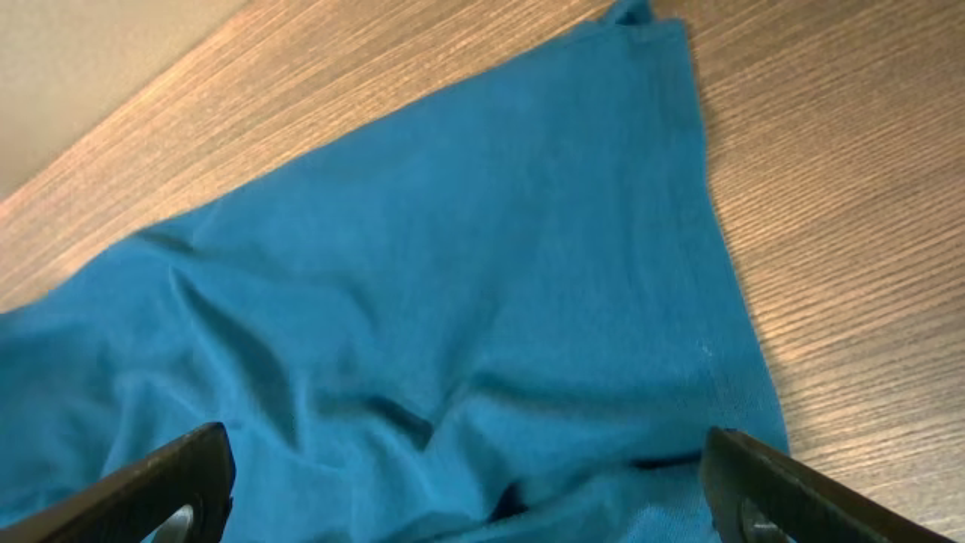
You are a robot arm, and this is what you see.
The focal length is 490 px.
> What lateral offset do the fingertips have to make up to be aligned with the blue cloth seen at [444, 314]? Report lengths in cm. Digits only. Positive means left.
2.0
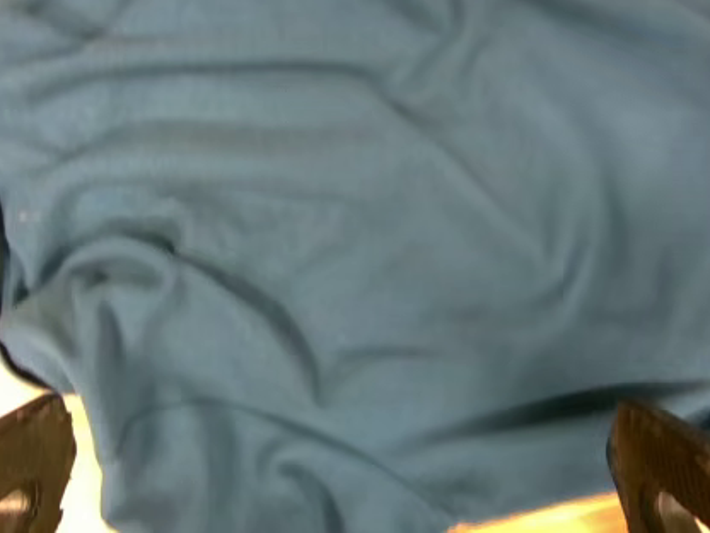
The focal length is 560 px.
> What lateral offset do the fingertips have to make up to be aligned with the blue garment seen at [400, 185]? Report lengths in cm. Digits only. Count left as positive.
-3.3
